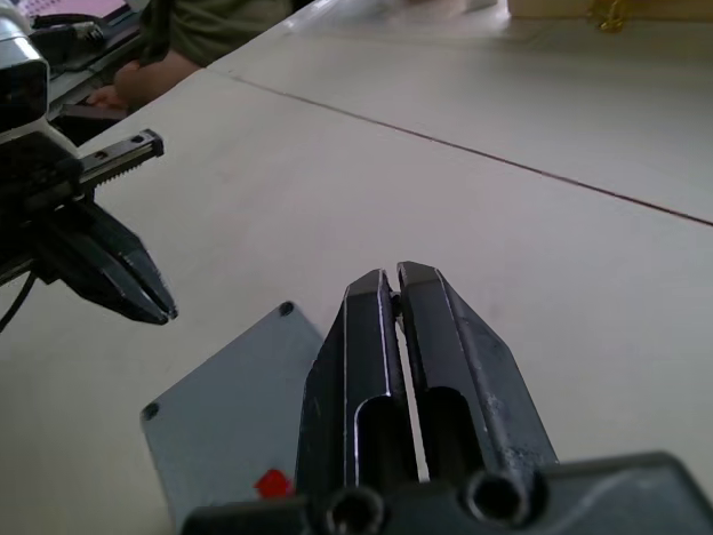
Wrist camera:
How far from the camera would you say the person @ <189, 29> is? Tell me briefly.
The person @ <189, 29> lies at roughly 35.6 inches from the camera.
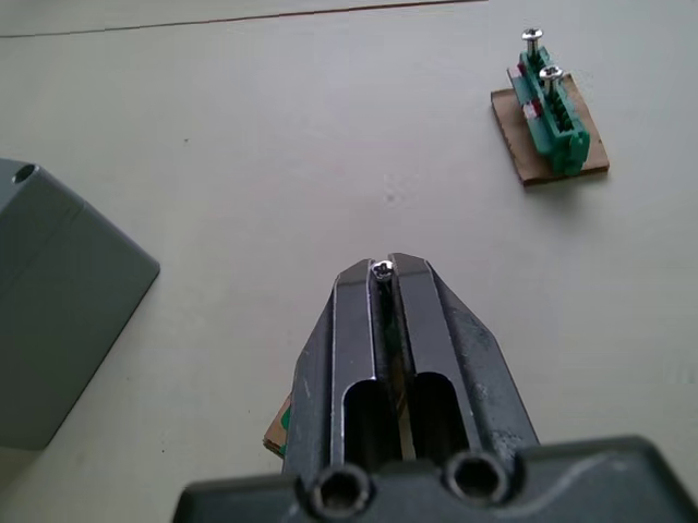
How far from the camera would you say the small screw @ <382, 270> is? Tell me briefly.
The small screw @ <382, 270> lies at roughly 4.1 inches from the camera.
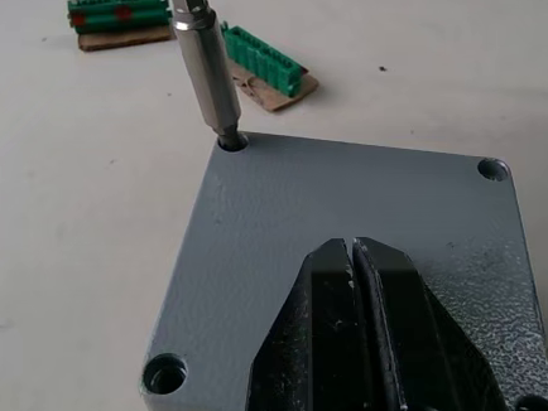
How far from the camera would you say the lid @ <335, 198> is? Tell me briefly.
The lid @ <335, 198> lies at roughly 4.6 inches from the camera.
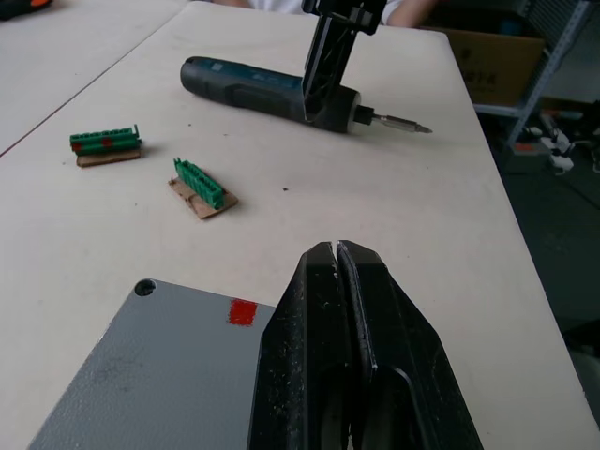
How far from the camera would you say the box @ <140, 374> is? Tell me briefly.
The box @ <140, 374> lies at roughly 4.6 inches from the camera.
